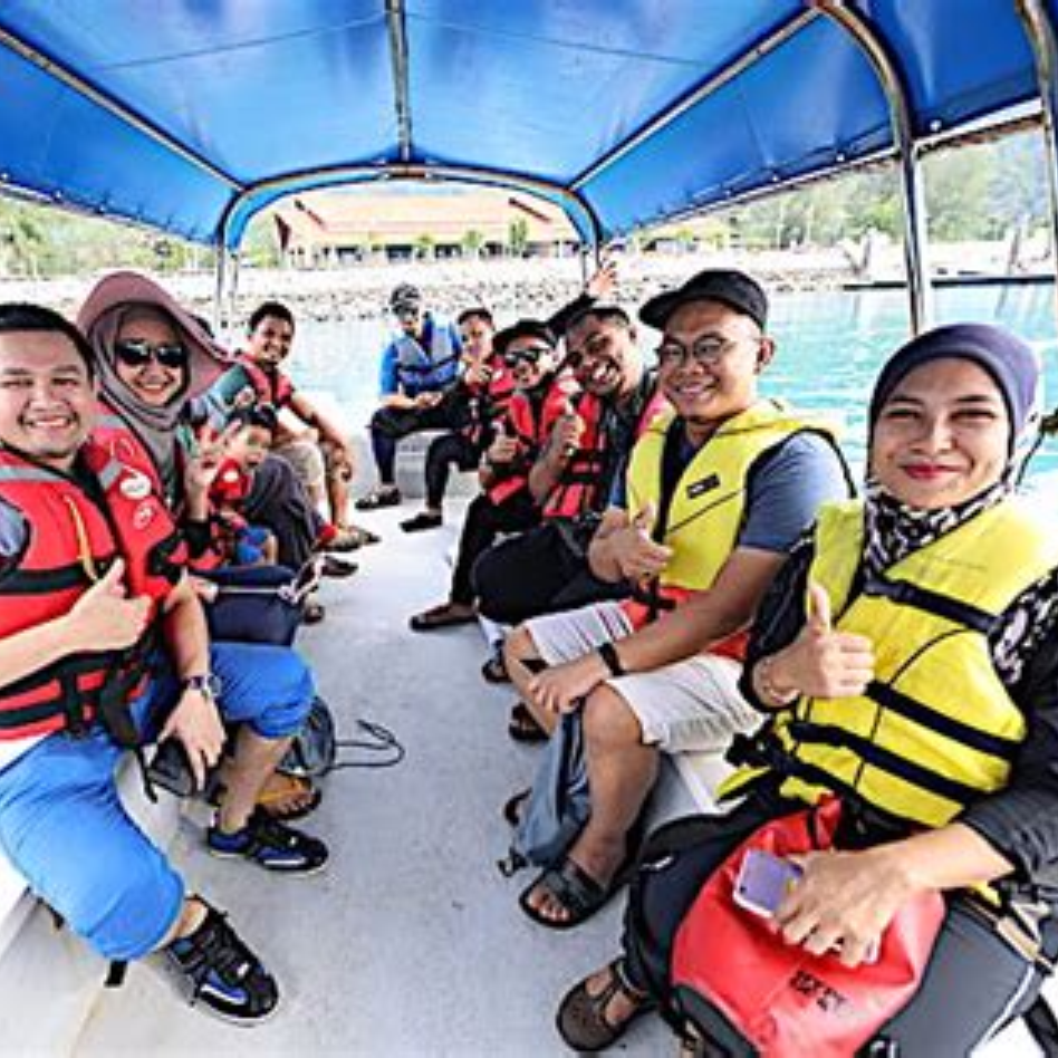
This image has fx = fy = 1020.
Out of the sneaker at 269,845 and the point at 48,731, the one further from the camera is the sneaker at 269,845.
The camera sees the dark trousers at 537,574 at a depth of nine feet.
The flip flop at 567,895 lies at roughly six feet from the camera.
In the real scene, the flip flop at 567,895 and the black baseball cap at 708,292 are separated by four feet, point to point.
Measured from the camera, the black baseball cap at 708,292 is six feet away.
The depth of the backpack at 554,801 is six feet.
